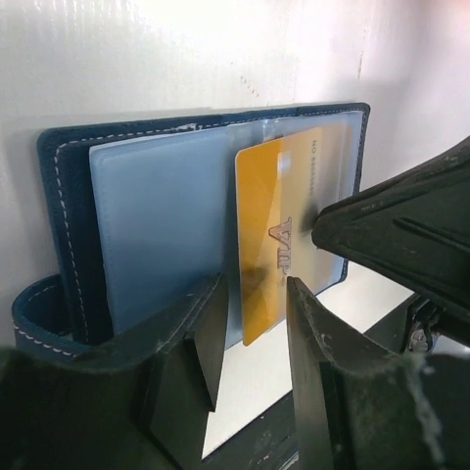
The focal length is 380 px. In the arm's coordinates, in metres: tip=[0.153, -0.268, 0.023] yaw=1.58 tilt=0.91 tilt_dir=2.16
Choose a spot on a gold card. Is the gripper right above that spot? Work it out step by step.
Gold card: at (276, 225)
Going straight down, the gripper lands at: (243, 275)
Gap right in the image: about 0.019 m
Gap up in the image: about 0.015 m
Image right, in the arm's axes = (cos(yaw), sin(yaw)) = (cos(1.58), sin(1.58)) = (-0.009, 1.000)
Image up, in the arm's axes = (-sin(yaw), cos(yaw)) = (-1.000, -0.009)
Move = gap right * image right + gap up * image up = 0.019 * (-0.009, 1.000) + 0.015 * (-1.000, -0.009) = (-0.015, 0.019) m
Goal = tip + move = (0.153, -0.268) + (-0.015, 0.019) = (0.138, -0.249) m
Length of the move = sqrt((-0.015)^2 + 0.019^2) = 0.024 m
Lined up (within 0.02 m)? 0.024 >= 0.02, so no
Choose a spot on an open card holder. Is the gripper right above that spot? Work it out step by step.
Open card holder: at (58, 196)
Going straight down, the gripper lands at: (243, 275)
Gap right in the image: about -0.060 m
Gap up in the image: about 0.048 m
Image right, in the arm's axes = (cos(yaw), sin(yaw)) = (cos(1.58), sin(1.58)) = (-0.009, 1.000)
Image up, in the arm's axes = (-sin(yaw), cos(yaw)) = (-1.000, -0.009)
Move = gap right * image right + gap up * image up = -0.060 * (-0.009, 1.000) + 0.048 * (-1.000, -0.009) = (-0.047, -0.060) m
Goal = tip + move = (0.153, -0.268) + (-0.047, -0.060) = (0.106, -0.328) m
Length of the move = sqrt((-0.047)^2 + (-0.060)^2) = 0.076 m
Lined up (within 0.02 m)? 0.076 >= 0.02, so no
